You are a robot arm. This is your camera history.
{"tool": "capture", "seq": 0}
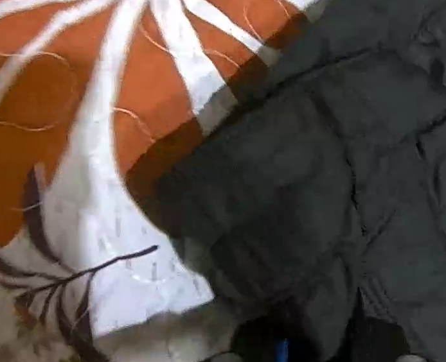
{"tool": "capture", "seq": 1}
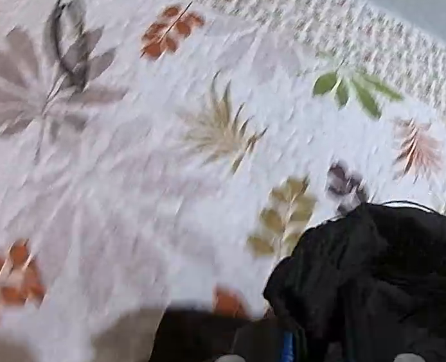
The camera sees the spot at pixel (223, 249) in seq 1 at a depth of 306 mm.
